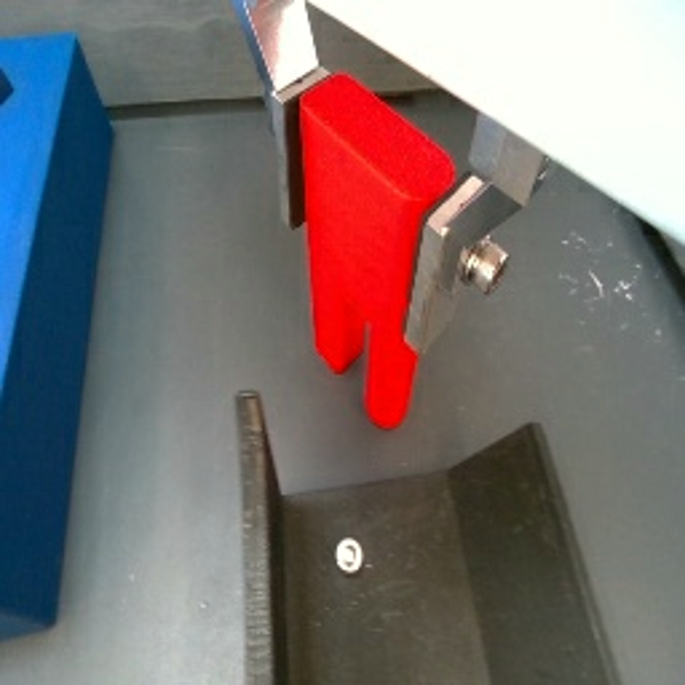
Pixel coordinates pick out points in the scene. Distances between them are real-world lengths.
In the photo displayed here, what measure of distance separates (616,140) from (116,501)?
191mm

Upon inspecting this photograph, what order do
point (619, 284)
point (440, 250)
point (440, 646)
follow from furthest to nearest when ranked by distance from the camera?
1. point (619, 284)
2. point (440, 646)
3. point (440, 250)

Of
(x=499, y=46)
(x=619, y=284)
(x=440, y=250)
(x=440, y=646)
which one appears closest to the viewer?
(x=499, y=46)

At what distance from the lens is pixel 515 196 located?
9.9 centimetres

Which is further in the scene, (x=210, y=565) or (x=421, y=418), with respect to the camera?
(x=421, y=418)

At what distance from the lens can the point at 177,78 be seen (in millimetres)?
275

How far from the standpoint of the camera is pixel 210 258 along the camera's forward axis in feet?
0.77

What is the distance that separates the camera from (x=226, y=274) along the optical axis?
228mm

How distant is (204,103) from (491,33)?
10.10 inches

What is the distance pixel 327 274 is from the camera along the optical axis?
0.16m

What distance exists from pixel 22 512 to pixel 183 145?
0.624 ft

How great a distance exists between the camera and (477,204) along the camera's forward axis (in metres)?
0.11

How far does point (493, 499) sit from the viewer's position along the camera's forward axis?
15.8 centimetres

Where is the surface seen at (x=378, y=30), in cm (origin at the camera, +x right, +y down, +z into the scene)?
(0.9, -4.9, 8.7)

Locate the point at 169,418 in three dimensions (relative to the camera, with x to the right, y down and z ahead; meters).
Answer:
(-0.076, 0.025, 0.193)

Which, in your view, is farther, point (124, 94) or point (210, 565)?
point (124, 94)

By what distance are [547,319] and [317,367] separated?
0.401 ft

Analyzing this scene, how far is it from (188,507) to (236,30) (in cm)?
22.6

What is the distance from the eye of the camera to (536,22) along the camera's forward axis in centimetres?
6.4

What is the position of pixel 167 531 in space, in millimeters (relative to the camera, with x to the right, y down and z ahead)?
(-69, 57, 172)

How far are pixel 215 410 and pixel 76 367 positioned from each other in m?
0.07

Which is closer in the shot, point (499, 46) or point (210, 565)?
point (499, 46)

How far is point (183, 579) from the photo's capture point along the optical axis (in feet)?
0.54
